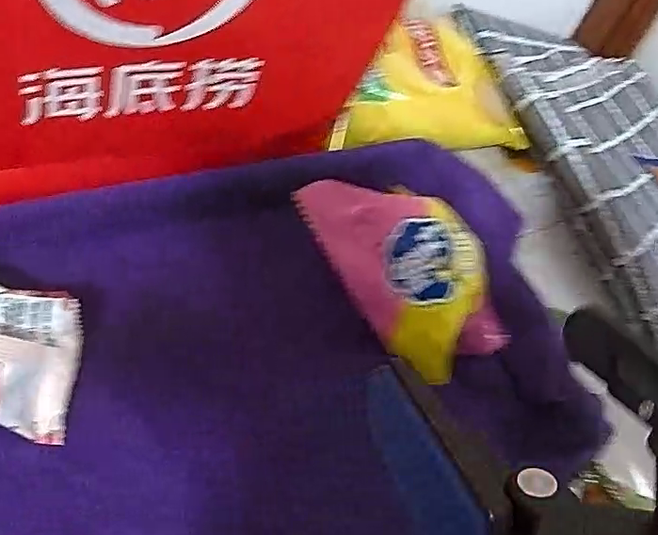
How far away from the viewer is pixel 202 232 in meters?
0.280

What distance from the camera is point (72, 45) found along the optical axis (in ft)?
0.569

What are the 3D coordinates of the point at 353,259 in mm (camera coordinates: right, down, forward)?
(11, -3, 249)

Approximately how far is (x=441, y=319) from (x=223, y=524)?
124 millimetres

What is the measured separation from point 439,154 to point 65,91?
218 mm

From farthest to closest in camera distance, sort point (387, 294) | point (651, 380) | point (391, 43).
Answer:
point (391, 43), point (387, 294), point (651, 380)

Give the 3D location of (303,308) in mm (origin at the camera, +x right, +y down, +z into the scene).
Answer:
(-12, 20, 284)

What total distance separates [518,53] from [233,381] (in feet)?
1.226

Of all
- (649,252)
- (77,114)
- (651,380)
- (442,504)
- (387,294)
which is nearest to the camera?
(442,504)

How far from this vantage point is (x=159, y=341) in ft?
0.813

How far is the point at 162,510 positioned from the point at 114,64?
0.574 feet

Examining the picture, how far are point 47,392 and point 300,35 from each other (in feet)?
0.578

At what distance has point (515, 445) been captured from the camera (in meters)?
0.287

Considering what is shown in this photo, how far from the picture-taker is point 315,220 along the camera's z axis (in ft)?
0.823

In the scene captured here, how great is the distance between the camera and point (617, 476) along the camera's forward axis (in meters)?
0.312

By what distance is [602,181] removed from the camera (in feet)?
1.211

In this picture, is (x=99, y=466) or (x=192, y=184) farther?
(x=192, y=184)

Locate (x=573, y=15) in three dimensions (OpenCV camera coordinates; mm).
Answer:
(296, -268, 575)

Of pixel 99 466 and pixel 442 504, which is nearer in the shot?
pixel 442 504

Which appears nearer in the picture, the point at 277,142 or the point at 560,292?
the point at 277,142

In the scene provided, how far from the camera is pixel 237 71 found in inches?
8.67

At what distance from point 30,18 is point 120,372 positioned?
0.149 meters

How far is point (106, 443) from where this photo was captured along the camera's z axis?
216 mm
